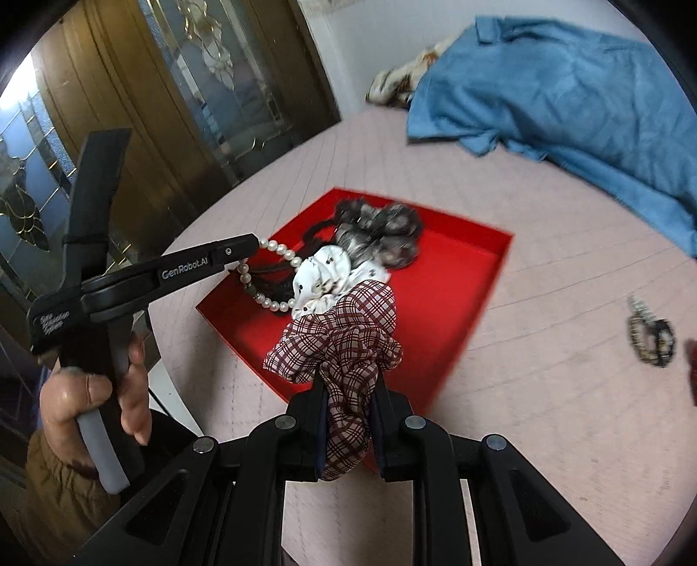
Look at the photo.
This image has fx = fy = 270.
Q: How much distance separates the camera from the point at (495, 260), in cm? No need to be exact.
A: 24 cm
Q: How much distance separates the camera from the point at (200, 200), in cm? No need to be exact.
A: 82 cm
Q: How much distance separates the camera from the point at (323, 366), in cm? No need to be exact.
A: 11 cm
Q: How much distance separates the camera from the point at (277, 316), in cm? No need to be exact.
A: 26 cm
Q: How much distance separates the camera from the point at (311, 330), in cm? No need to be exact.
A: 12 cm
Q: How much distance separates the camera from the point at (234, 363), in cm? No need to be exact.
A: 25 cm
